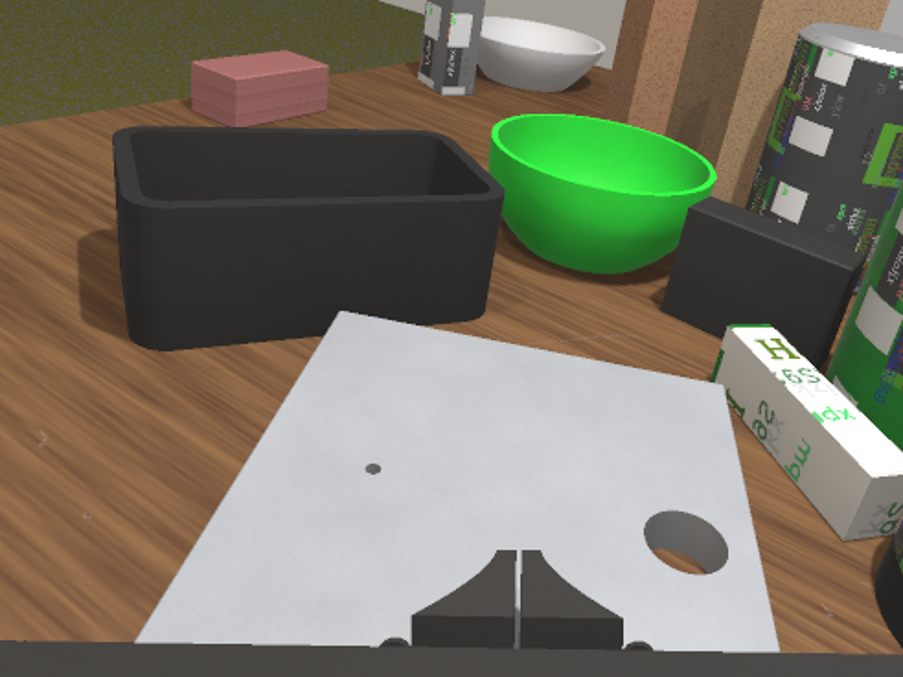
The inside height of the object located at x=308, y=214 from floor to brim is 44 millimeters.
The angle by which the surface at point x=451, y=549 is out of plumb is 90°.
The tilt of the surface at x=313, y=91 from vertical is 0°.
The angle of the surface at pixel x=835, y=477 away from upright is 0°.
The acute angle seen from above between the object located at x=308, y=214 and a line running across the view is 22°.
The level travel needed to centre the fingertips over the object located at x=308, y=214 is 169 millimeters.
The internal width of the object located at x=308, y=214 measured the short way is 61 millimeters.
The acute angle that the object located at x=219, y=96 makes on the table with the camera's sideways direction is 53°.
